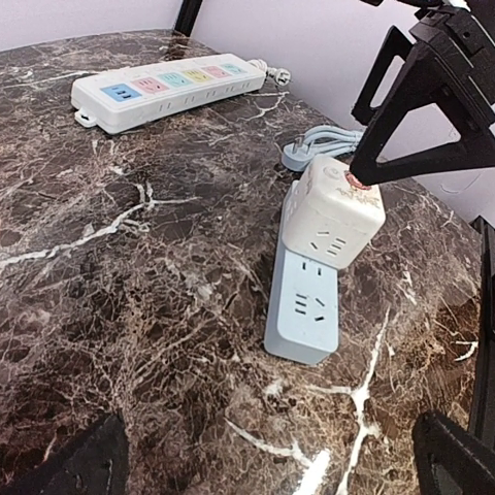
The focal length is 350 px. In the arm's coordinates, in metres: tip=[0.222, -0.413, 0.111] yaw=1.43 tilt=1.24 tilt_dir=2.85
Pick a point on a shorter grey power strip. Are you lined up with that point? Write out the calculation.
Shorter grey power strip: pixel (303, 308)
Spot straight below the gripper: (199, 476)
Gap right in the image ~ 0.054 m
Gap up in the image ~ 0.107 m
Image right, in the arm's axes = (cos(yaw), sin(yaw)) = (cos(1.43), sin(1.43)) = (0.140, 0.990)
Image up, in the arm's axes = (-sin(yaw), cos(yaw)) = (-0.990, 0.140)
Move = gap right * image right + gap up * image up = 0.054 * (0.140, 0.990) + 0.107 * (-0.990, 0.140) = (-0.098, 0.068) m
Target = tip + move = (0.222, -0.413) + (-0.098, 0.068) = (0.124, -0.345) m
Distance to move = sqrt((-0.098)**2 + 0.068**2) = 0.119 m
Lined up (within 0.02 m)? 0.119 >= 0.02, so no
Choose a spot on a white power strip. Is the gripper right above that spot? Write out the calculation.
White power strip: pixel (118, 100)
Spot straight below the gripper: (199, 476)
Gap right in the image ~ -0.131 m
Gap up in the image ~ 0.288 m
Image right, in the arm's axes = (cos(yaw), sin(yaw)) = (cos(1.43), sin(1.43)) = (0.140, 0.990)
Image up, in the arm's axes = (-sin(yaw), cos(yaw)) = (-0.990, 0.140)
Move = gap right * image right + gap up * image up = -0.131 * (0.140, 0.990) + 0.288 * (-0.990, 0.140) = (-0.303, -0.089) m
Target = tip + move = (0.222, -0.413) + (-0.303, -0.089) = (-0.081, -0.502) m
Distance to move = sqrt((-0.303)**2 + (-0.089)**2) = 0.316 m
Lined up (within 0.02 m)? 0.316 >= 0.02, so no
